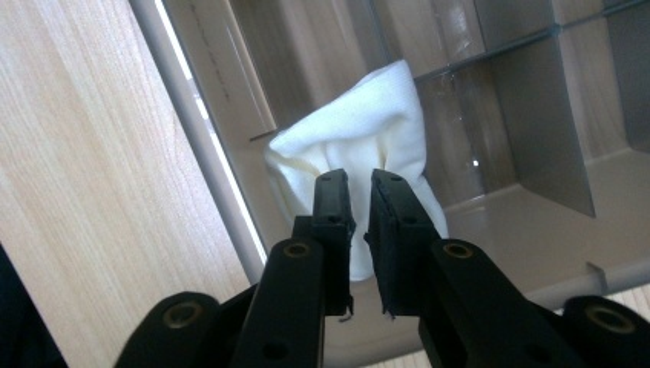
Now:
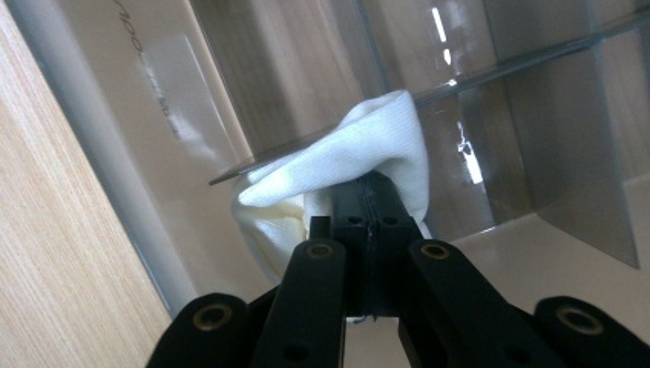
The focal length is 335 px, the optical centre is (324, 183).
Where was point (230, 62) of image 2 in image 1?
[261, 50]
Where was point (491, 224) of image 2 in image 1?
[482, 192]
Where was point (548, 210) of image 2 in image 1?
[531, 181]
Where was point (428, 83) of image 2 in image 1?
[426, 67]
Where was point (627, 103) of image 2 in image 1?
[598, 88]
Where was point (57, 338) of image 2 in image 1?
[106, 286]
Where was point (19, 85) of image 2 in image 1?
[87, 67]
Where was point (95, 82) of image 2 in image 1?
[149, 65]
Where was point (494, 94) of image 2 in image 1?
[483, 79]
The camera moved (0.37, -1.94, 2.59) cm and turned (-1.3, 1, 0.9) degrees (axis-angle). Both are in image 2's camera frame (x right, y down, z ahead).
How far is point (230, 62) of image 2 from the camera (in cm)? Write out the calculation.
In image 1: (261, 50)
Lens distortion: small
With the camera's turn undone = (261, 50) rotated by (1.3, -1, -0.9) degrees = (252, 42)
Disparity in x = 252 − 230 = 22 px
Pixels from centre = 252 − 324 = -72 px
Depth = (focal length × move right − pixels from centre × move ahead) / disparity = (335 × 0.37 − (-72) × 2.59) / 22 = (123.95 − (-186.48)) / 22 = 310.43 / 22 = 14.1 cm
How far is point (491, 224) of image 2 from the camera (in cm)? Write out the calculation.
In image 1: (482, 192)
Lens distortion: small
With the camera's turn undone = (482, 192) rotated by (1.3, -1, -0.9) degrees = (475, 182)
Disparity in y = 182 − 224 = -42 px
Pixels from centre = 182 − 183 = -1 px
Depth = (focal length × move down − pixels from centre × move ahead) / disparity = (335 × (-1.94) − (-1) × 2.59) / (-42) = (-649.9 − (-2.59)) / (-42) = -647.31 / (-42) = 15.4 cm
